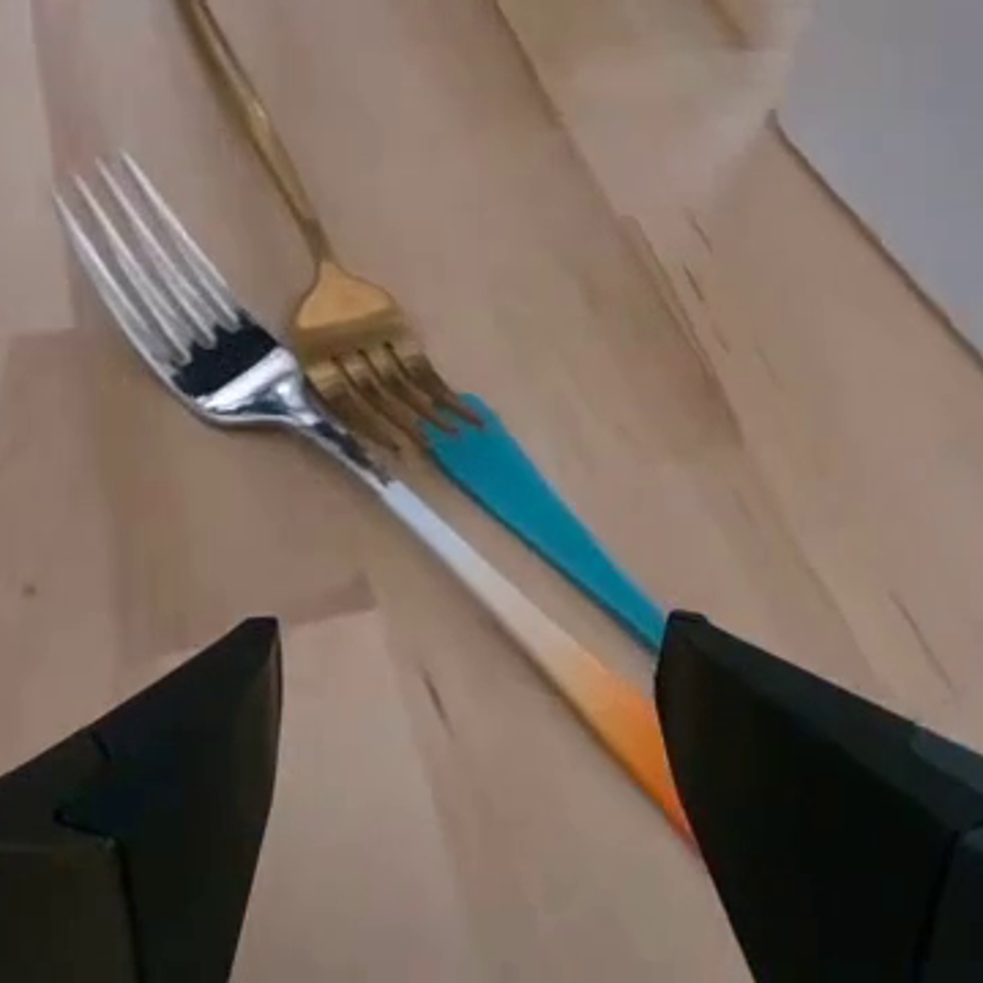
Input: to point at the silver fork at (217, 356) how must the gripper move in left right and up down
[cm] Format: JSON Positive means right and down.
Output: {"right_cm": -4.9, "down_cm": -1.7}
